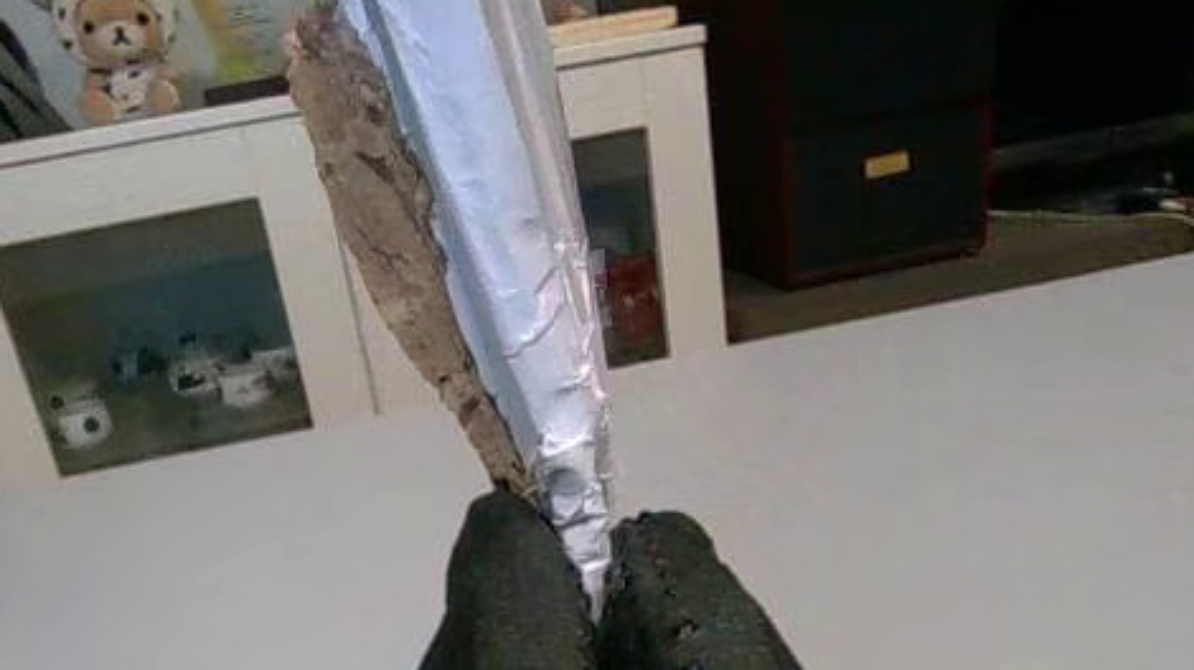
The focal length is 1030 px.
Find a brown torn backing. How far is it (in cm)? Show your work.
Position in the image: (379, 194)
Edge pixels: (313, 3), (458, 421)
Apparent size = √((458 − 313)² + (421 − 3)²) = 442 px
True size ≈ 4.2 cm
Distance from the camera = focal length × true size ÷ apparent size = 1030 × 4.2 ÷ 442 = 9.8 cm
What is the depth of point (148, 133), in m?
0.862
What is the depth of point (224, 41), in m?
1.073
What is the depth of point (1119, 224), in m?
1.049
